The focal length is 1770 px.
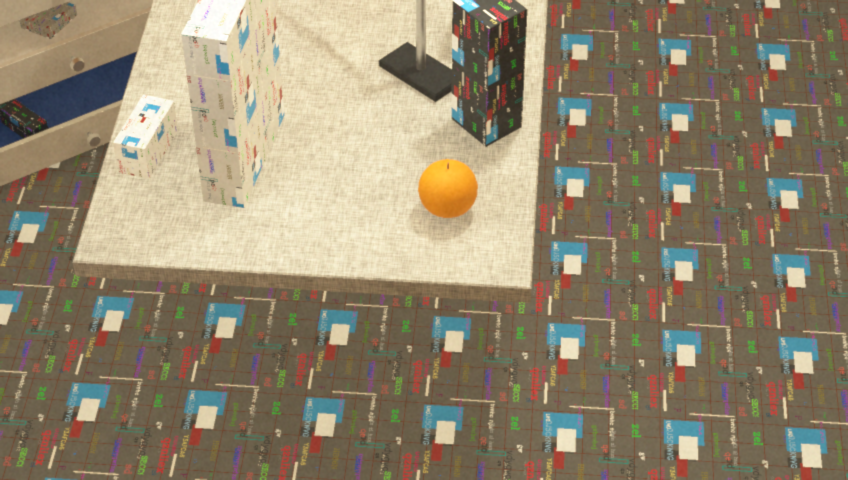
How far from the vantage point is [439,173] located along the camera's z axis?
7.489ft

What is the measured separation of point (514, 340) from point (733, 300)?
0.419 metres

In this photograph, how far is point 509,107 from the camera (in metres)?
2.402

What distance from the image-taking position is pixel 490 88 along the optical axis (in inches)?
92.45

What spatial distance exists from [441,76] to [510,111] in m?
0.144

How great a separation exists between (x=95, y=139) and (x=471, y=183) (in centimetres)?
141.4

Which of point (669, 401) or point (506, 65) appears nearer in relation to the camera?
point (506, 65)

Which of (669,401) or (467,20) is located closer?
(467,20)

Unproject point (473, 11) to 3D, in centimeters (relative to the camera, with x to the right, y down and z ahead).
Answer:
(6.4, -29.7, 229.6)

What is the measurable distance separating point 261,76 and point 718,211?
1.371 m

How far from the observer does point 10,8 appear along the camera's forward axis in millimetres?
3224

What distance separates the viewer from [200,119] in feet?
7.351

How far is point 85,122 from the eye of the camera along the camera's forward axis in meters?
3.499

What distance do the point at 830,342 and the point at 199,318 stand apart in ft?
3.768

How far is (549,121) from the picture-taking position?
361.5 cm

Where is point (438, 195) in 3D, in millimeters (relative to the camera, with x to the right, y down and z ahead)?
(19, -57, 2277)

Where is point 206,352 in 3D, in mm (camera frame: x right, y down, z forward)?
(-392, 203, 3185)

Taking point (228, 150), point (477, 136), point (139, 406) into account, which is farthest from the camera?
point (139, 406)

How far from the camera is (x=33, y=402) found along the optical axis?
3106 millimetres

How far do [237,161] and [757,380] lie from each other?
124.3cm

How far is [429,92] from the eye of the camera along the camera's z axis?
2.481 m

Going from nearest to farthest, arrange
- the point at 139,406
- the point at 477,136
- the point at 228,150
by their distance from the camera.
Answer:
the point at 228,150, the point at 477,136, the point at 139,406
